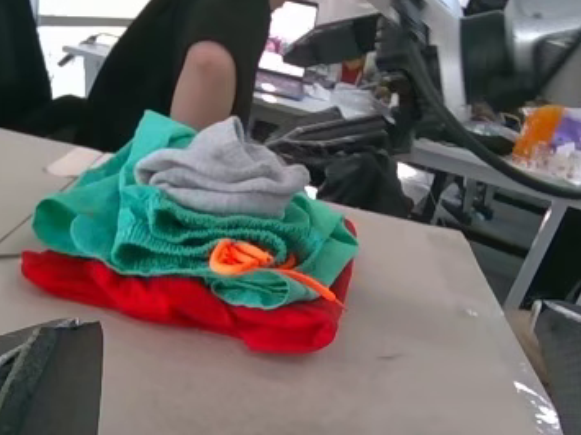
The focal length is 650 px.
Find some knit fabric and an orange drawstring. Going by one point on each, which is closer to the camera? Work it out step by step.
Knit fabric: pixel (117, 221), depth: about 39.3 cm
Orange drawstring: pixel (234, 259), depth: about 35.2 cm
Depths: 35.2 < 39.3
Closer: orange drawstring
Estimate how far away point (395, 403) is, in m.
0.352
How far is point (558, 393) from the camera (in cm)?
9.6
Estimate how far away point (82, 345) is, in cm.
9.2
